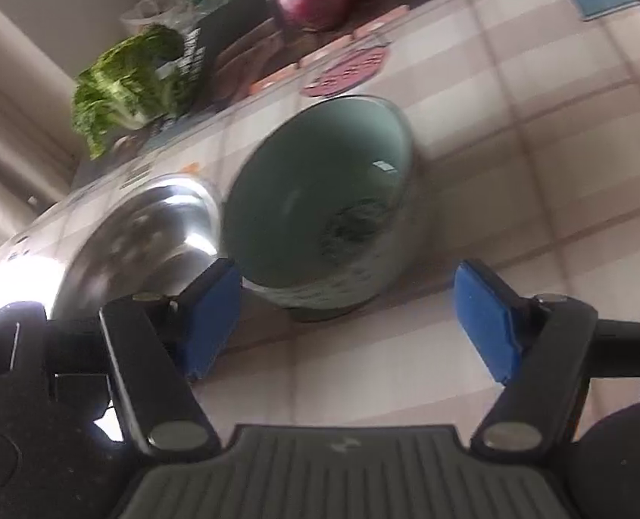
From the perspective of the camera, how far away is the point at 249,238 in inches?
11.92

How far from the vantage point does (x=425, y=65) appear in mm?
352

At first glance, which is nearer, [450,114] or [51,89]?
[450,114]

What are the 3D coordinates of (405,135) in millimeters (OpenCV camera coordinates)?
(39, -56, 250)

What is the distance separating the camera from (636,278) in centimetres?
21.3

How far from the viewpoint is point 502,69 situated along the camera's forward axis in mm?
310

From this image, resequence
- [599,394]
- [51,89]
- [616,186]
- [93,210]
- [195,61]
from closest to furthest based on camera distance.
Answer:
1. [599,394]
2. [616,186]
3. [93,210]
4. [195,61]
5. [51,89]

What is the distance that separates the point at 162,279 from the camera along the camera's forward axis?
39.0 centimetres

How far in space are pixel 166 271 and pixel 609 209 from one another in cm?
28.6

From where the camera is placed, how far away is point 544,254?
0.797 ft

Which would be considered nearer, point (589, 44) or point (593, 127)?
point (593, 127)

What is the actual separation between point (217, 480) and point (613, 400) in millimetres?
184

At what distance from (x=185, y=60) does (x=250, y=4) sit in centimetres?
11.4

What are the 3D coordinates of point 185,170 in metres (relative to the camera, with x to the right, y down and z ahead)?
(-0.111, -0.071, 0.457)

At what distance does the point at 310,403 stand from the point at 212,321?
0.575 ft

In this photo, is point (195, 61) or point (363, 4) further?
point (195, 61)

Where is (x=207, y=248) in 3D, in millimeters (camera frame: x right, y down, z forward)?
(-74, -6, 369)

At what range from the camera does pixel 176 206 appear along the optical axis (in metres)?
0.37

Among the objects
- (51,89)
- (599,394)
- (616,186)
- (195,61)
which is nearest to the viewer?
(599,394)

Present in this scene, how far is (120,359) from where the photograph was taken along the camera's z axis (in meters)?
0.08

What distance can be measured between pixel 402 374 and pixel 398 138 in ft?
0.36

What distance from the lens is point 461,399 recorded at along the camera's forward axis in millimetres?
235

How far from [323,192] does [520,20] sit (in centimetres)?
16.8
